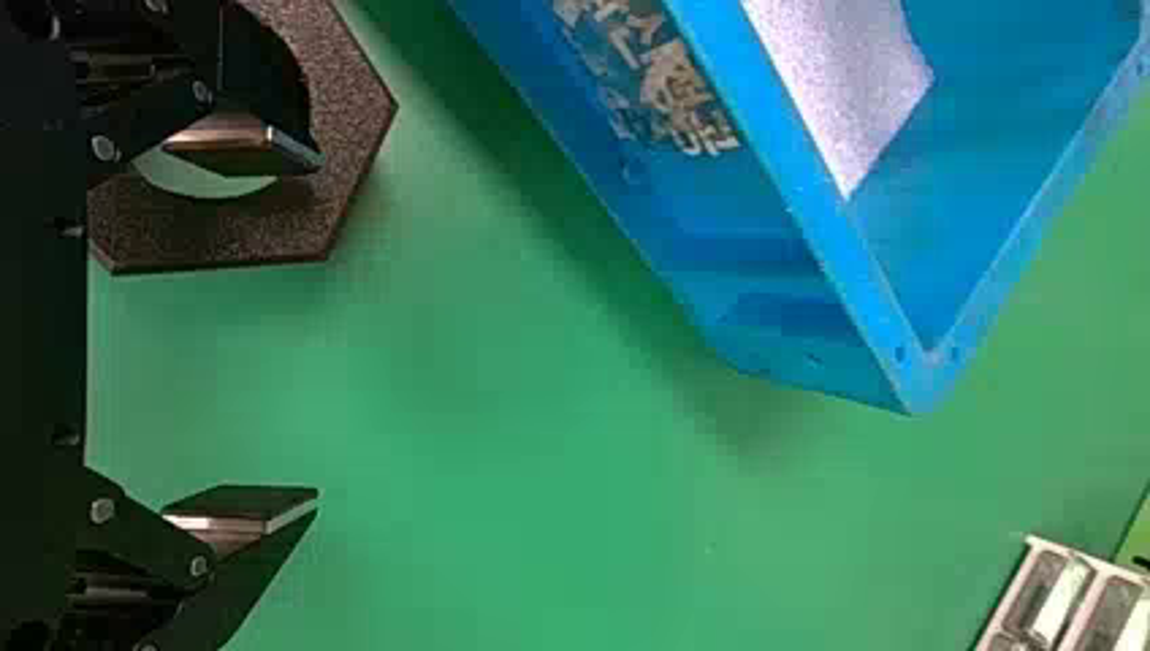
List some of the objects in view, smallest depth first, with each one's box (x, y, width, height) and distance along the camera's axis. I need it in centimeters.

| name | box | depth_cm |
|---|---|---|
| blue plastic bin | [450, 0, 700, 412] | 17.8 |
| silver metal part | [740, 0, 193, 198] | 30.4 |
| silver metal part | [976, 537, 174, 114] | 42.1 |

